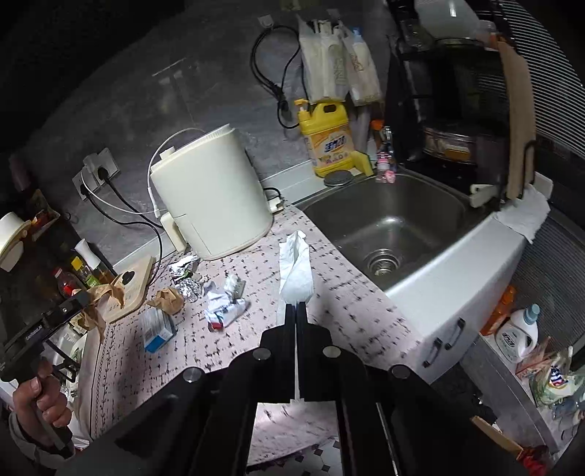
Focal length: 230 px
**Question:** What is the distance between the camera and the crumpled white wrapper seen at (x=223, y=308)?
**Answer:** 32.1cm

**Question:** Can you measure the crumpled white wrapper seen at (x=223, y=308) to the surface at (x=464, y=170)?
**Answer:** 55.5cm

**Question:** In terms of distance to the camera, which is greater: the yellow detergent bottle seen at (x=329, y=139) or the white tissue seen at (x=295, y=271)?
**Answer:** the yellow detergent bottle

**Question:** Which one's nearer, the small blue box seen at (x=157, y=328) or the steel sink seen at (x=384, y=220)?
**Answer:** the small blue box

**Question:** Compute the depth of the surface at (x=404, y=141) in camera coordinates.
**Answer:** 49.8cm

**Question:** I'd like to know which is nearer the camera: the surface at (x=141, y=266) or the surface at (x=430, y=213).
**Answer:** the surface at (x=430, y=213)

